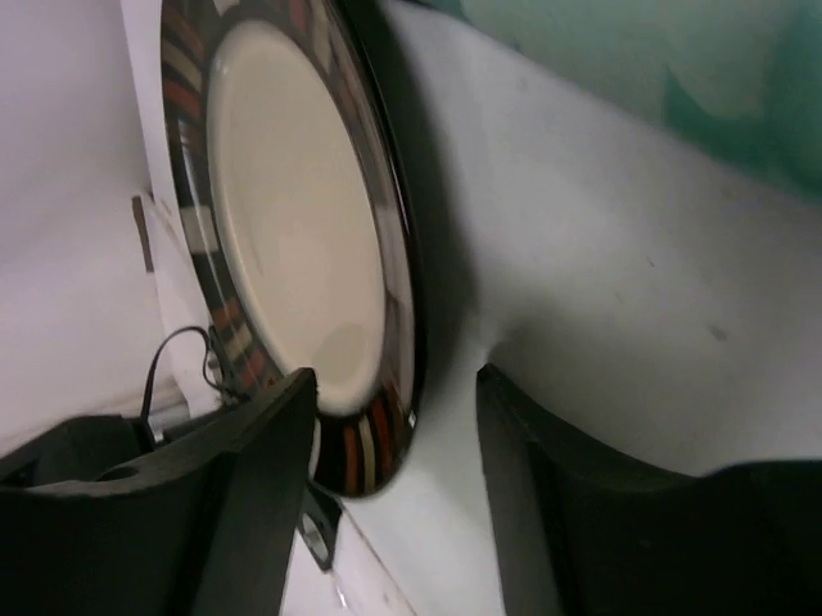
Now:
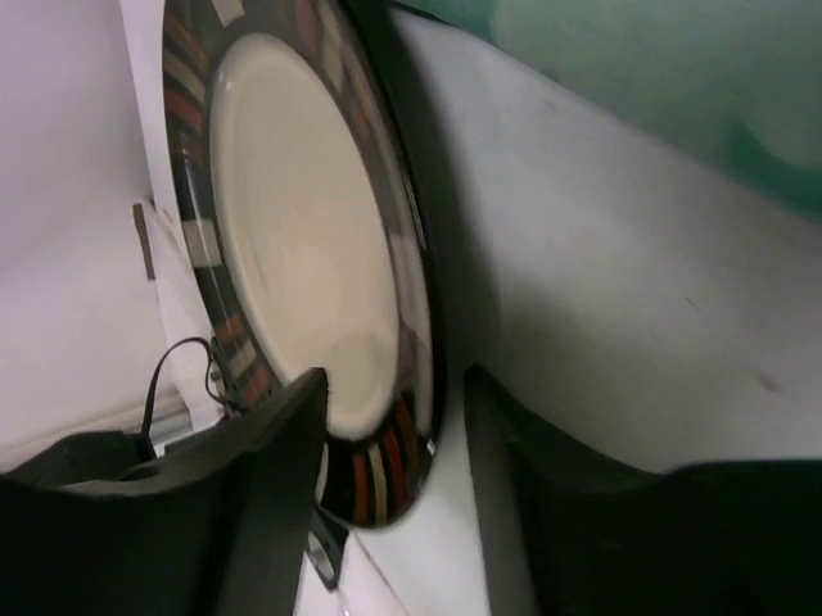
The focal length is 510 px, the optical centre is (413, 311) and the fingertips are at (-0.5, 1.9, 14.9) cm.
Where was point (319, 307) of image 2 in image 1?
[312, 289]
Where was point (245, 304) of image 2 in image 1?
[242, 290]
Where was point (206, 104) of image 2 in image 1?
[203, 92]
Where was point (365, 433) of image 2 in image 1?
[355, 408]
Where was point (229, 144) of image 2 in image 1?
[225, 131]
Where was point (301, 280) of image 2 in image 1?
[295, 263]
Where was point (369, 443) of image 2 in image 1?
[359, 417]
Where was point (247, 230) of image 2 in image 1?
[243, 217]
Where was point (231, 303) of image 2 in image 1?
[228, 288]
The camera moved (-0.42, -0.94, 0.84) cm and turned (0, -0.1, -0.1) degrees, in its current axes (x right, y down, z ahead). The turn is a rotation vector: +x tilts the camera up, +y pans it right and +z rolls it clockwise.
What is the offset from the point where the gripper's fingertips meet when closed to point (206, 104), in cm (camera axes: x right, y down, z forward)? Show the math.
In image 1: (203, 92)
Lens distortion: small, but the shift is too small to rely on once the turn is undone
Depth by eye ≈ 22.7 cm
Right of the camera ≈ -9.3 cm
Down from the camera ≈ -9.4 cm
Offset = (right, down, depth) − fingertips = (-9.3, -9.4, 22.7) − (-0.5, 1.9, 14.9) = (-8.8, -11.3, 7.8) cm
Is that point where the fingertips would close? no
